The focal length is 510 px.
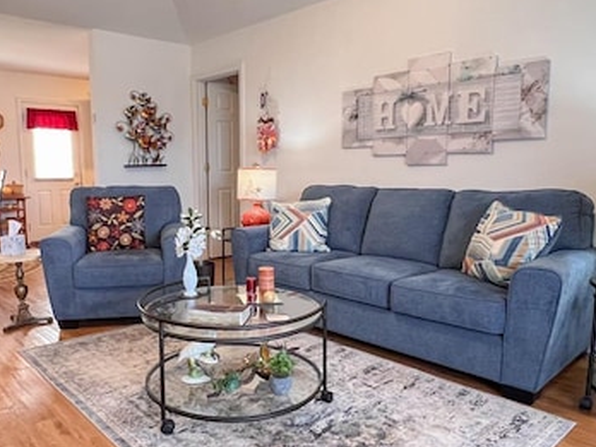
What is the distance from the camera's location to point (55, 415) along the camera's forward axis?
2.08 m

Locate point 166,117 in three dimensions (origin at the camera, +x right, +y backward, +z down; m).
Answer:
(-1.42, -5.33, -1.14)

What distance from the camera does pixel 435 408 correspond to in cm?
228

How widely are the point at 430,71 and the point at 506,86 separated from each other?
0.53 m

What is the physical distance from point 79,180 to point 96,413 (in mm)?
5912

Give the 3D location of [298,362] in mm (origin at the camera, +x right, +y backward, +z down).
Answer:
(-7, -2559, 702)

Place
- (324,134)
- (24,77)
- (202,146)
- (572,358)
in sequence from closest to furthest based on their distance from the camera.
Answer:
(572,358), (324,134), (202,146), (24,77)

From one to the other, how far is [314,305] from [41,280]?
342 cm

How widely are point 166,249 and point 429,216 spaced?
173cm

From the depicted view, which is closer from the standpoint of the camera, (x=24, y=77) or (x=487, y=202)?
(x=487, y=202)

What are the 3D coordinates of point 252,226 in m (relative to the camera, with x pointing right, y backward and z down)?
(-0.36, -3.79, 0.03)

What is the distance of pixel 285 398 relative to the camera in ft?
7.12

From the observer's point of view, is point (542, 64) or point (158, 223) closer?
point (542, 64)

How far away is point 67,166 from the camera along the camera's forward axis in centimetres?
714

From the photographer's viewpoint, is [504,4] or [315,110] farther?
[315,110]

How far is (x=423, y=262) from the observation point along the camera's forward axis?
3.25 meters

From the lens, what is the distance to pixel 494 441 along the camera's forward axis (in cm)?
204

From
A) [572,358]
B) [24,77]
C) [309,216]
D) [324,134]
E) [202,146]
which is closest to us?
[572,358]

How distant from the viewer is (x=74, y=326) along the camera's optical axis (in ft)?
10.6

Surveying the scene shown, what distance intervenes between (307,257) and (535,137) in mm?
1528

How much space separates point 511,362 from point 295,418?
3.30ft

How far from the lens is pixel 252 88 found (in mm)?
4852

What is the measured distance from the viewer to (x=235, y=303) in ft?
7.52
